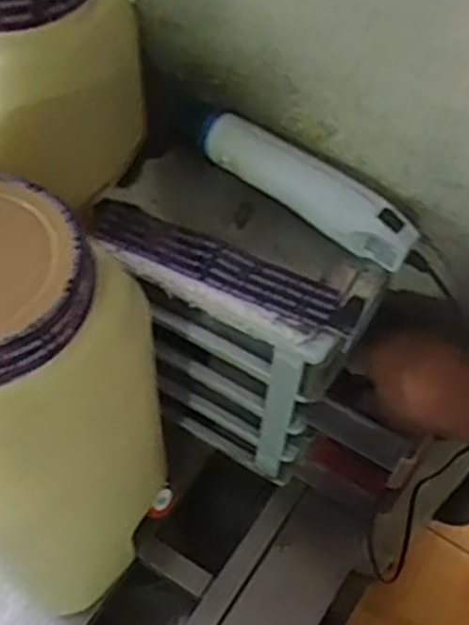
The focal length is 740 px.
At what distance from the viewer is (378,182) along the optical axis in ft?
1.948

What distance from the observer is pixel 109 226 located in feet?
1.987

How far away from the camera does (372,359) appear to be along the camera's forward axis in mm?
584

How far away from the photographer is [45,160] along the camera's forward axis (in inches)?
22.28

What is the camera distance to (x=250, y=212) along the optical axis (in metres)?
0.605

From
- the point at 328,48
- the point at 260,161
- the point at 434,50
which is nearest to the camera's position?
the point at 434,50

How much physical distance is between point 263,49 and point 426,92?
0.427ft

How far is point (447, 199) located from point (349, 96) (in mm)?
106

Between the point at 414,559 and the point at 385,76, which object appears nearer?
the point at 385,76

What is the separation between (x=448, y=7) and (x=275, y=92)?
170 millimetres

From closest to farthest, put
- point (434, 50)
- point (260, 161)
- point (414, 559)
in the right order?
1. point (434, 50)
2. point (260, 161)
3. point (414, 559)

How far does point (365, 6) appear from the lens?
1.612 feet

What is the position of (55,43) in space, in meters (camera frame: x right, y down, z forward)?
(-0.120, -0.179, 0.519)

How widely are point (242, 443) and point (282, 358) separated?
7.39 inches

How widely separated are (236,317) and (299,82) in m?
0.180

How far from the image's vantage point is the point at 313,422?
646 mm

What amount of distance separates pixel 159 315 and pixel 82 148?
0.466ft

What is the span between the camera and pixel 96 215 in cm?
60.9

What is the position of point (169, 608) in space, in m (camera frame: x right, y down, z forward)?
(-0.062, 0.282, 0.687)

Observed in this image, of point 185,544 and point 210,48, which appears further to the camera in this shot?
point 185,544

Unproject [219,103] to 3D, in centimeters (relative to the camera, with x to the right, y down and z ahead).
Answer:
(-1.2, -16.7, 61.7)

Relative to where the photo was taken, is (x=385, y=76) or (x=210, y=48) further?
(x=210, y=48)

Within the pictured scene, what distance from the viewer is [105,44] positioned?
1.814 feet
